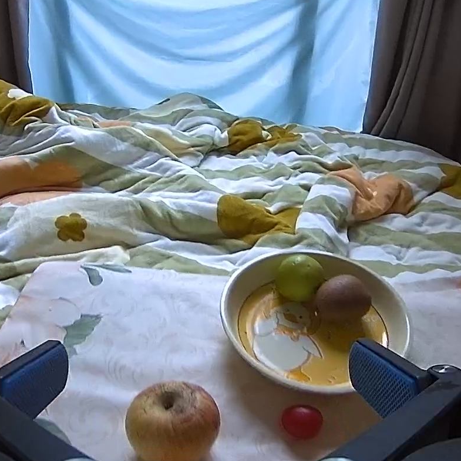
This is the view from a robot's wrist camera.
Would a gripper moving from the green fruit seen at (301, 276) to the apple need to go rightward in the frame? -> no
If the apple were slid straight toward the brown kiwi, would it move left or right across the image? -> right
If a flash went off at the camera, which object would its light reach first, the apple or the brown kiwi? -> the apple
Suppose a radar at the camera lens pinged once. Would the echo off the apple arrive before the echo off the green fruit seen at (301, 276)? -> yes
